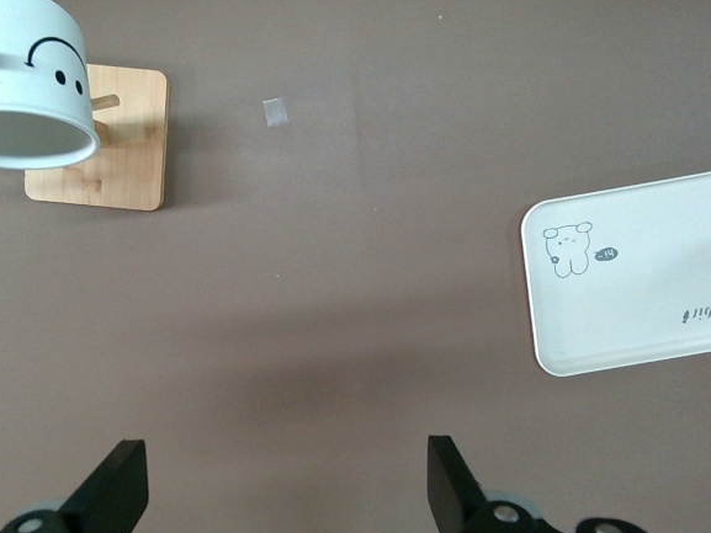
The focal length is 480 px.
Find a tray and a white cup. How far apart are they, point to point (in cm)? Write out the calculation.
Tray: at (616, 257), depth ≈ 57.3 cm
White cup: at (14, 110), depth ≈ 27.0 cm
Difference across the image ≈ 53.9 cm
Depth difference = 57.3 - 27.0 = 30.3 cm
Total distance = √(difference across the image² + depth difference²) = √(53.9² + 30.3²) = 61.8 cm
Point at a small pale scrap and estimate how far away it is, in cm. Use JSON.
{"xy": [274, 106], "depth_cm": 55.4}
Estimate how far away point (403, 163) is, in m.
0.56
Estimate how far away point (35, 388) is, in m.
0.60
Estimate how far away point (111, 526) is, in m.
0.12
